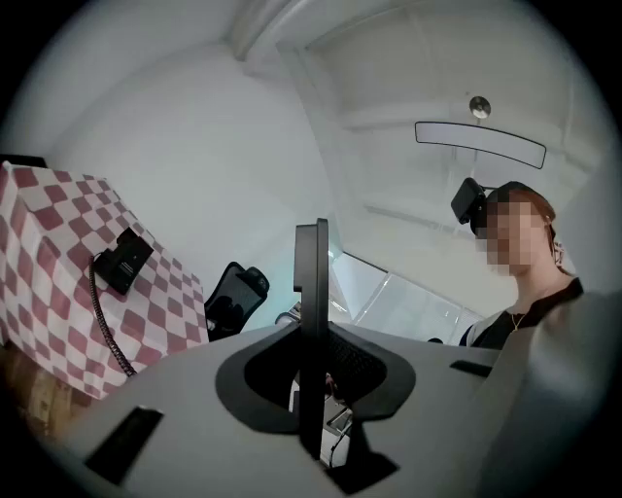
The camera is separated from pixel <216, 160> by 98.0cm.
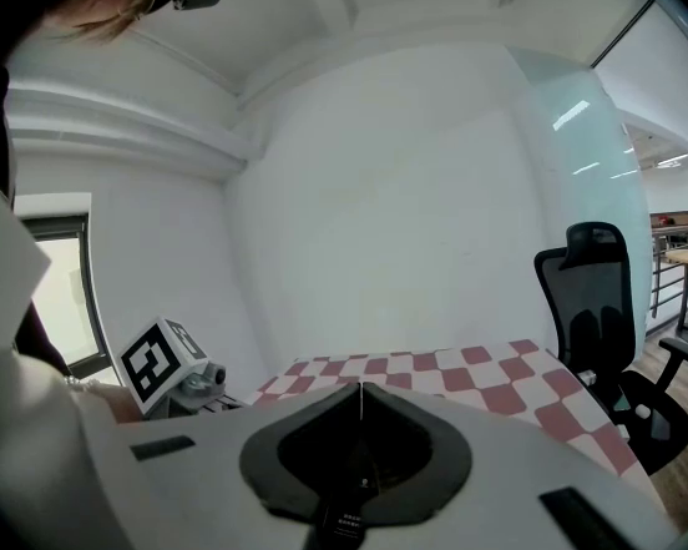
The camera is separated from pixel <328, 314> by 121.8cm.
